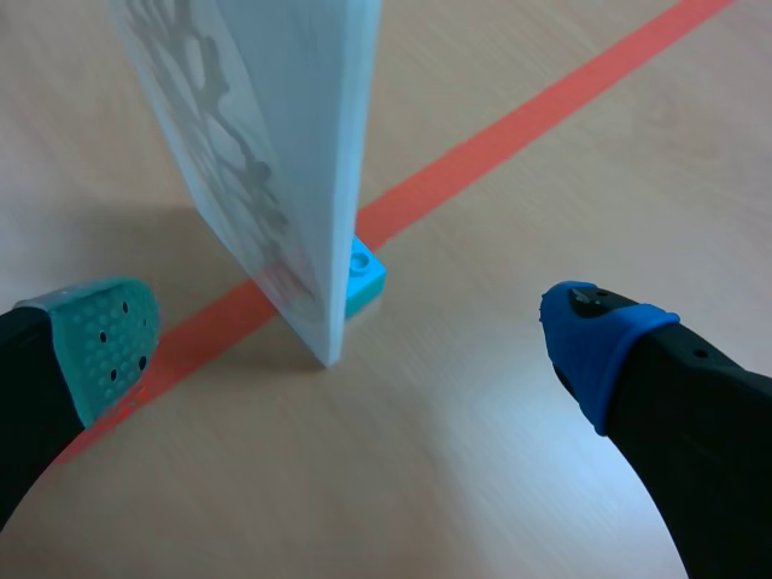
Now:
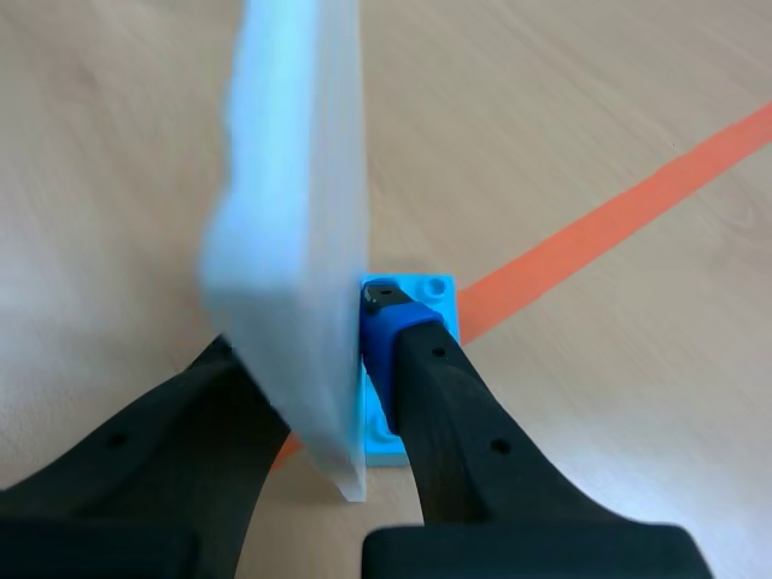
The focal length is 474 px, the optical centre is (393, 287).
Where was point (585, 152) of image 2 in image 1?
[502, 57]
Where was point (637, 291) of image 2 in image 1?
[547, 183]
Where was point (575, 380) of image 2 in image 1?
[485, 266]
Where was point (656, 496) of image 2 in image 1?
hidden
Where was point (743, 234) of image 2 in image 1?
[653, 123]
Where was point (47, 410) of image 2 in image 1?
hidden
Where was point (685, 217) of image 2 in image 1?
[598, 111]
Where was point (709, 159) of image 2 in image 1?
[625, 54]
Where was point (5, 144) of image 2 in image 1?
out of view
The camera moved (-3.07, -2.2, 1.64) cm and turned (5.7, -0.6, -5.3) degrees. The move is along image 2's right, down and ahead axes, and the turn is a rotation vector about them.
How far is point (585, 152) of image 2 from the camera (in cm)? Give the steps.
Same point in image 1: (502, 57)
Lens distortion: small
Corrected for the turn = (502, 57) rotated by (-5.7, 0.6, 5.3) degrees = (521, 123)
Shift in x = 521 − 585 = -64 px
Pixels from centre = 521 − 393 = 128 px
Depth = (focal length × move right − pixels from centre × move ahead) ÷ shift = (474 × (-3.07) − 128 × 1.64) ÷ (-64) = (-1455.18 − 209.92) ÷ (-64) = -1665.1 ÷ (-64) = 26.0 cm
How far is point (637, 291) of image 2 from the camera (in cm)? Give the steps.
Same point in image 1: (547, 183)
Lens distortion: small
Corrected for the turn = (547, 183) rotated by (-5.7, 0.6, 5.3) degrees = (557, 246)
Shift in x = 557 − 637 = -80 px
Pixels from centre = 557 − 393 = 164 px
Depth = (focal length × move right − pixels from centre × move ahead) ÷ shift = (474 × (-3.07) − 164 × 1.64) ÷ (-80) = (-1455.18 − 268.96) ÷ (-80) = -1724.14 ÷ (-80) = 21.6 cm
